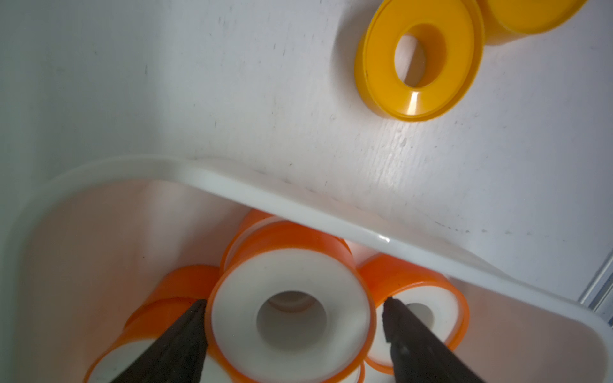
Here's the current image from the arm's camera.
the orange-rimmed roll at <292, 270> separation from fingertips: 2.3 cm
